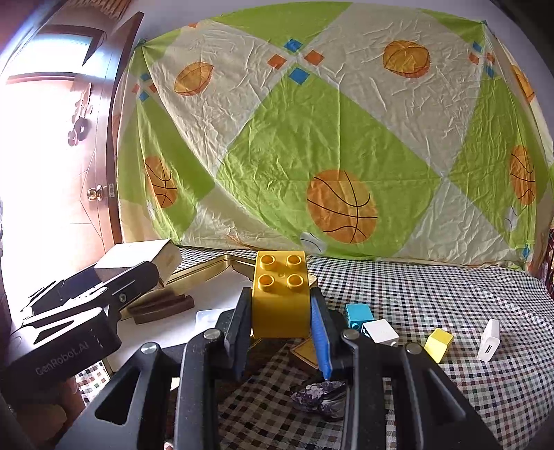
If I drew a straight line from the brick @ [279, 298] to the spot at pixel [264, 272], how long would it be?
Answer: ~1.9 centimetres
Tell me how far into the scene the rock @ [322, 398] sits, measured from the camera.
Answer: Around 13.3 centimetres.
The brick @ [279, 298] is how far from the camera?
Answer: It's about 10.9 centimetres away.
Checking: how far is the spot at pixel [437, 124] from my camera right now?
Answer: Depth: 32.2 centimetres.
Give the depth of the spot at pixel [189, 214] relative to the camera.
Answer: Estimated at 57.0 centimetres.
